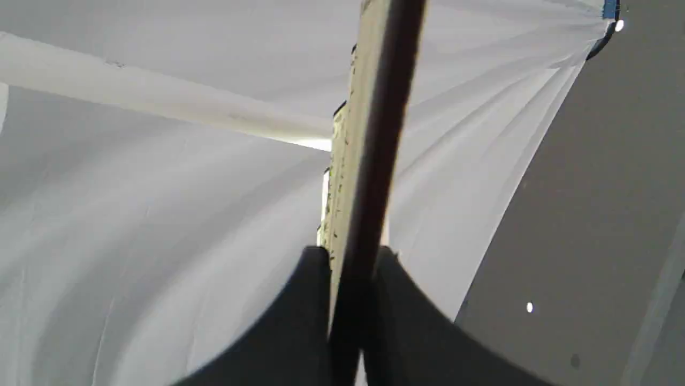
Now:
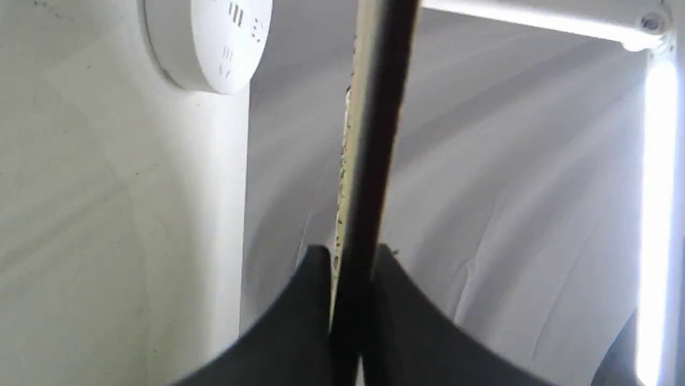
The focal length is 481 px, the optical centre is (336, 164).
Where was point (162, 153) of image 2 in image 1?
out of view
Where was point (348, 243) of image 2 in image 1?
on the gripper
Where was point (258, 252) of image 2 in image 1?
[49, 350]
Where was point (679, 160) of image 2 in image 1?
hidden
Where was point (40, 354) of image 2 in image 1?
out of view
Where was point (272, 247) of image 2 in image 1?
[66, 343]
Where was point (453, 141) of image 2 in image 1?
[267, 214]
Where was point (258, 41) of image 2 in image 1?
out of view
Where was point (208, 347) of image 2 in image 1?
out of view
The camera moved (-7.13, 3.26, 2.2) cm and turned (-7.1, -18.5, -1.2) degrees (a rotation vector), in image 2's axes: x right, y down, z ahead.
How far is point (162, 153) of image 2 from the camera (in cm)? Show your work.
In image 1: out of view, so can't triangulate
Estimated depth ~ 35.2 cm
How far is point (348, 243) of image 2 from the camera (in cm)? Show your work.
In image 1: it moves with the camera, so can't triangulate
Estimated depth ~ 9.0 cm
